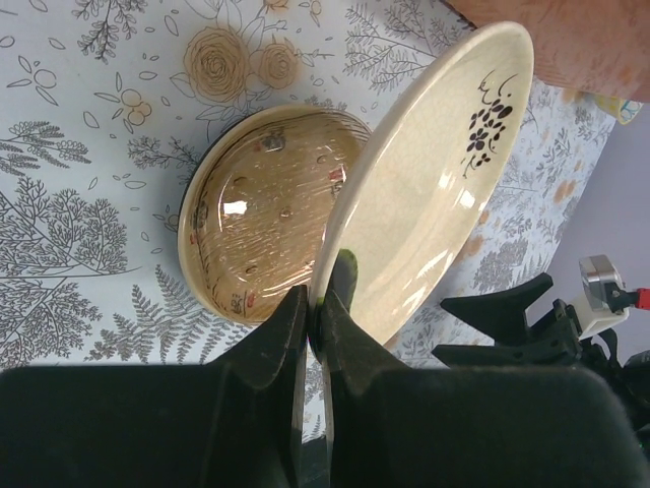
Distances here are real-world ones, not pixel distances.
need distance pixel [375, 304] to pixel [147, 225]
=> Somewhere around 13.8 cm.
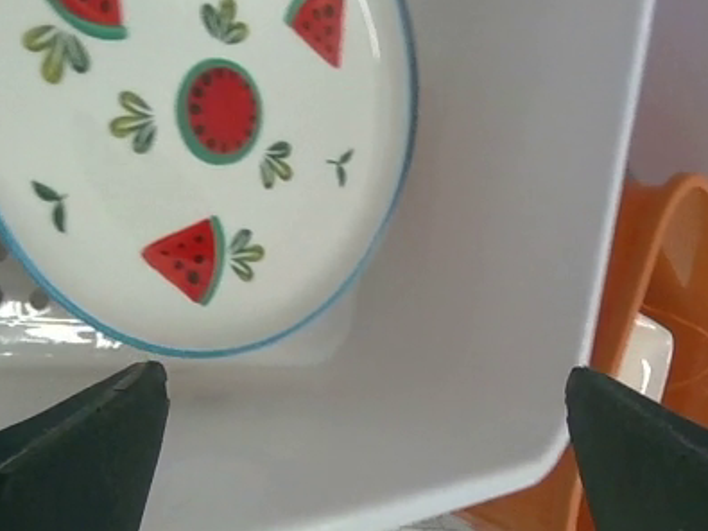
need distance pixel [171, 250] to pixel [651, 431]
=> Somewhere around 20.7 cm.
